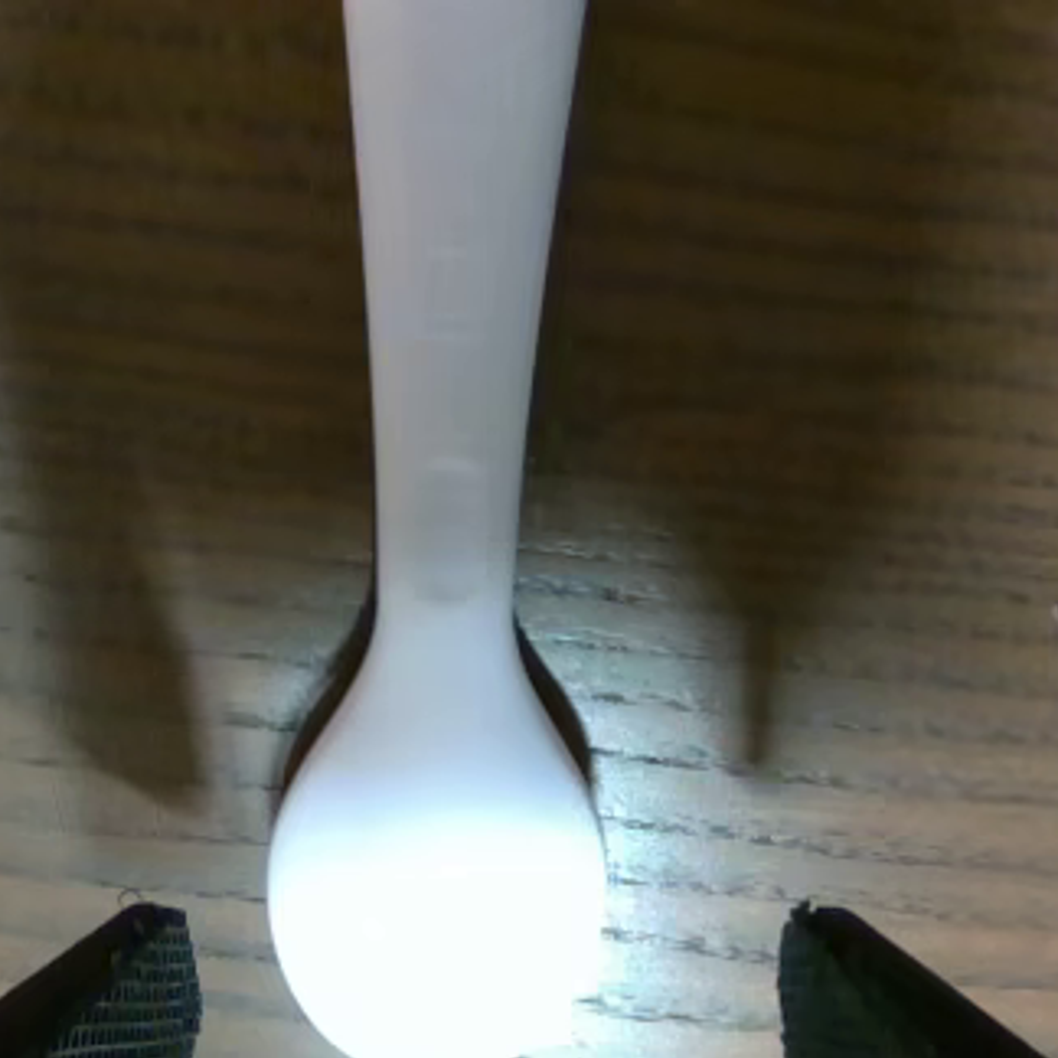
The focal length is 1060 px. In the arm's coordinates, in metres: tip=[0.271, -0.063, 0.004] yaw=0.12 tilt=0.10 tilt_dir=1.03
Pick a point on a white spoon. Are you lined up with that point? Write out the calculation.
White spoon: at (435, 844)
Spot straight below the gripper: (463, 951)
Gap right in the image ≈ -0.003 m
Gap up in the image ≈ 0.010 m
Image right, in the arm's axes = (cos(yaw), sin(yaw)) = (cos(0.12), sin(0.12)) = (0.993, 0.120)
Image up, in the arm's axes = (-sin(yaw), cos(yaw)) = (-0.120, 0.993)
Move = gap right * image right + gap up * image up = -0.003 * (0.993, 0.120) + 0.010 * (-0.120, 0.993) = (-0.004, 0.010) m
Goal = tip + move = (0.271, -0.063) + (-0.004, 0.010) = (0.267, -0.053) m
Distance to move = sqrt((-0.004)^2 + 0.010^2) = 0.011 m
Lined up (within 0.02 m)? 0.011 < 0.02, so yes
